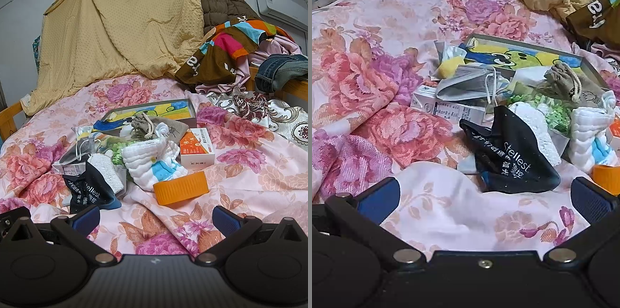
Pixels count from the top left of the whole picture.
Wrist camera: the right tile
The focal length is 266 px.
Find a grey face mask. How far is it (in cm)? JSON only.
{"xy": [472, 84], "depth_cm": 38.7}
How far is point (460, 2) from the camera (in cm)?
81.8
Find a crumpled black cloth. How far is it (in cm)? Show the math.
Position in the image: (511, 152)
Edges: (475, 167), (537, 142)
Apparent size = sqrt((537 - 475)**2 + (167 - 142)**2) = 67 px
Actual size ~ 8.4 cm
Depth = focal length * actual size / apparent size = 266 * 8.4 / 67 = 33.3 cm
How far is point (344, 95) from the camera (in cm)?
30.4
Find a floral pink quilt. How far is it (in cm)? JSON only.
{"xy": [348, 91], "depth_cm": 31.4}
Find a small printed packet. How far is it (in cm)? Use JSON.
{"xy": [443, 107], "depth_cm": 38.7}
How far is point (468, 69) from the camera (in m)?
0.44
